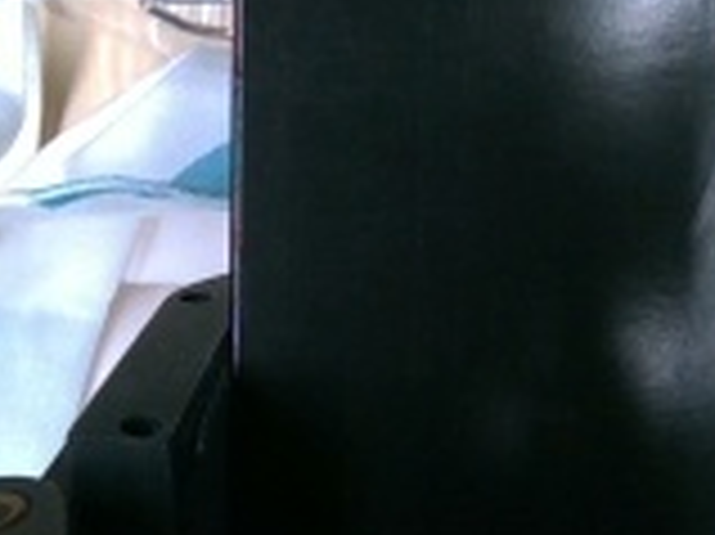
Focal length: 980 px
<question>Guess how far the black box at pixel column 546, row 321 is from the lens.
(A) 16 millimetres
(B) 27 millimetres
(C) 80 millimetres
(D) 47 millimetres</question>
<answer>(C)</answer>
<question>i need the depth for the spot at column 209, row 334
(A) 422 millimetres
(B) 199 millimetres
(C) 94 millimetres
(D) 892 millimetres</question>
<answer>(C)</answer>
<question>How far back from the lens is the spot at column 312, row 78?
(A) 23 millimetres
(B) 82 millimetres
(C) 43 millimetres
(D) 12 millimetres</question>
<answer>(B)</answer>
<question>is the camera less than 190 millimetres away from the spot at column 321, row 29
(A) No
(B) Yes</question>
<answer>(B)</answer>
